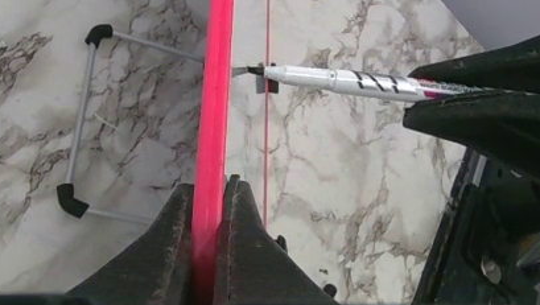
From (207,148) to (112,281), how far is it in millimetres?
46

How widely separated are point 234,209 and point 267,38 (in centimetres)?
45.4

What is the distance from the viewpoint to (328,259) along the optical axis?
0.49 metres

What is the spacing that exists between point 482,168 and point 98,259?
48.2 cm

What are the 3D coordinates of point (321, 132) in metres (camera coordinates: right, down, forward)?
(0.049, -0.020, 0.557)

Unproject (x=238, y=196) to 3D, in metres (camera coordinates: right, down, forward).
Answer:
(-0.008, 0.010, 0.136)

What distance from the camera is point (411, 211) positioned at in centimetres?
59.2

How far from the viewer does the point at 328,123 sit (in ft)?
1.86

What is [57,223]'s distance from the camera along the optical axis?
14.25 inches

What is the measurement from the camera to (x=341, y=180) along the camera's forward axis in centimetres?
54.5

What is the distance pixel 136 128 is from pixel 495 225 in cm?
42.5

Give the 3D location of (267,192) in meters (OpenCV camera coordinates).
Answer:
(-0.003, 0.033, 0.483)

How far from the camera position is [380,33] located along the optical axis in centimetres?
69.9

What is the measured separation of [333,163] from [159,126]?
7.25 inches

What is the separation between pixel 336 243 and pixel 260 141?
110 mm

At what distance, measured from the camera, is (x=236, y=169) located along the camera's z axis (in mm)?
471

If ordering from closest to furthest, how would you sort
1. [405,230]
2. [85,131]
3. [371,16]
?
[85,131] → [405,230] → [371,16]

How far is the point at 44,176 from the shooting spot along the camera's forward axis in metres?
0.37

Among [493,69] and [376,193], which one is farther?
[376,193]

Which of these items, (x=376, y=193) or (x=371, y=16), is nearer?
(x=376, y=193)

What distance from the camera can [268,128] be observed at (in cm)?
51.3

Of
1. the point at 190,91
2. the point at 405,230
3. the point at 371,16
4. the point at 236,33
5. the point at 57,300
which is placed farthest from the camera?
the point at 371,16

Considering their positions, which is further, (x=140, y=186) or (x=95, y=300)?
(x=140, y=186)
